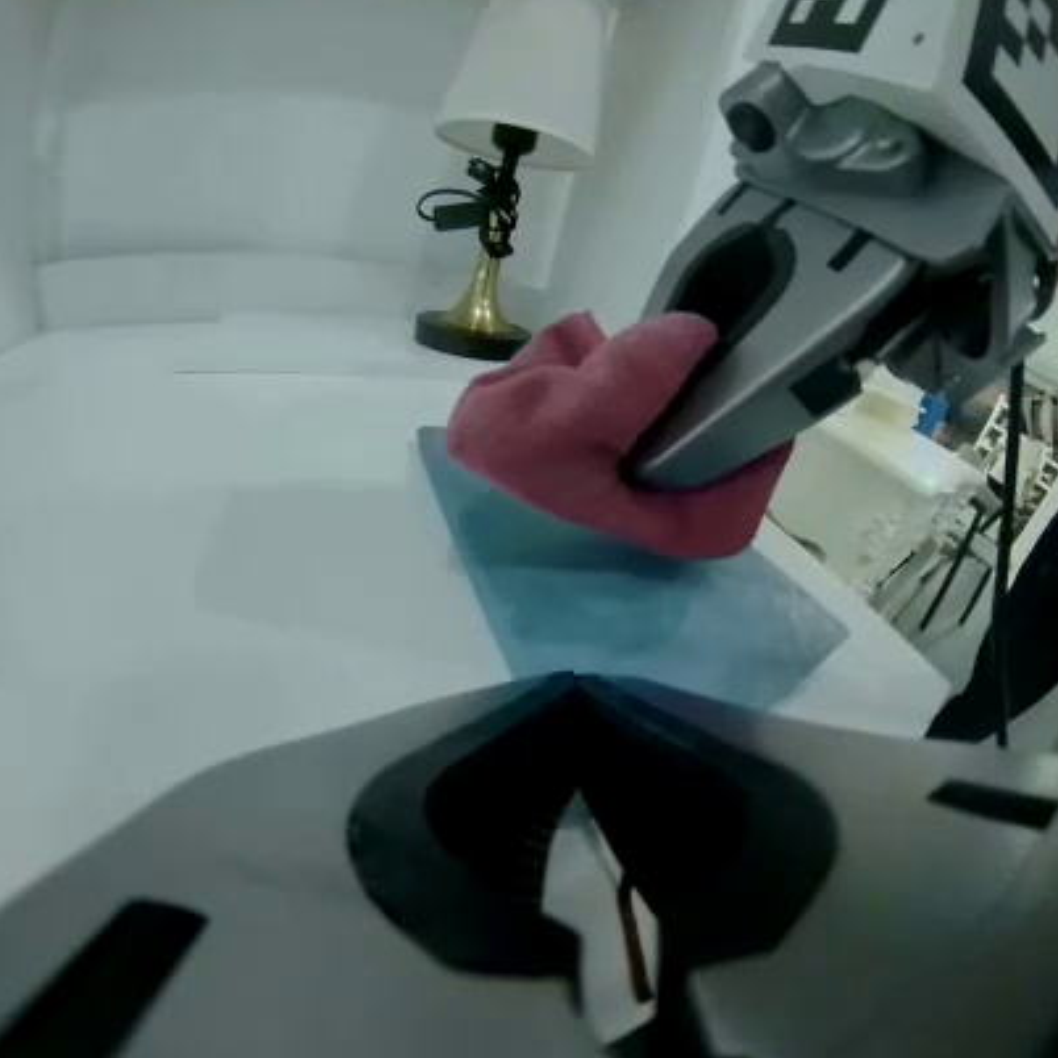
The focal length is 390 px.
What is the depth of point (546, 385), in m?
0.103
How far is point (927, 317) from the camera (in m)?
0.084
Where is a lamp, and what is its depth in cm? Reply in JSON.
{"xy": [535, 122], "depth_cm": 26.0}
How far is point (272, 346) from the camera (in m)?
0.310
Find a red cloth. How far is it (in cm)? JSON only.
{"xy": [548, 427], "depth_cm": 10.4}
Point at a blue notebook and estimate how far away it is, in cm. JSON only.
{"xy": [569, 598], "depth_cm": 15.0}
